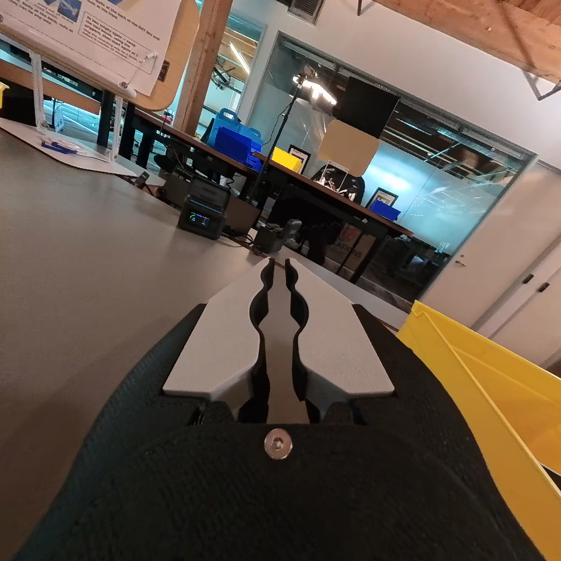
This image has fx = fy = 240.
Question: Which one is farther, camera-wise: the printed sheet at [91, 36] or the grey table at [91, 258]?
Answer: The printed sheet

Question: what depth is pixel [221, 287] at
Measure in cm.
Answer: 31.0 cm

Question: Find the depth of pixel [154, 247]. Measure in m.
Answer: 0.321 m

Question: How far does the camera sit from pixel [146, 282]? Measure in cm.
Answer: 24.9 cm

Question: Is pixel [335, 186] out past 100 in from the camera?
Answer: No

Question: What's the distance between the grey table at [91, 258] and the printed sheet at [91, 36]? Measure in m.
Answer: 0.493 m

